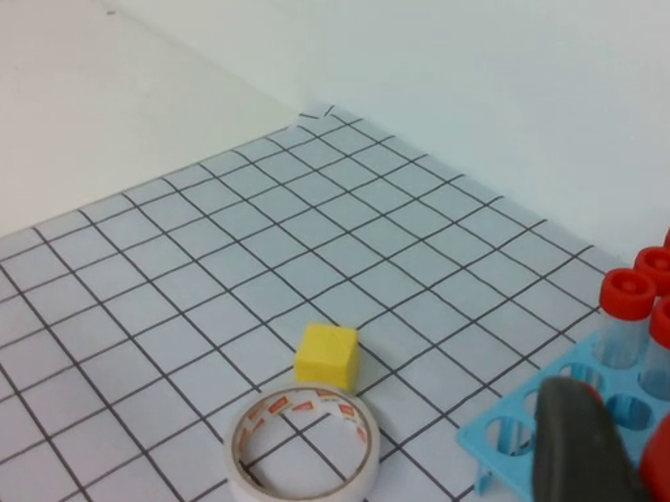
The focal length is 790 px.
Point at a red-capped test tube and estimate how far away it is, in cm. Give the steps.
Pixel: (627, 291)
Opposite edges: (613, 367), (632, 269)
Size in the image = sqrt((632 - 613)^2 + (367 - 269)^2) = 100 px
True size ≈ 5.8 cm
Depth = focal length * true size / size in the image = 790 * 5.8 / 100 = 45.8 cm
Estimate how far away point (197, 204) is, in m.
0.693
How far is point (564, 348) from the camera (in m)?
0.550
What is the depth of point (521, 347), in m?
0.551
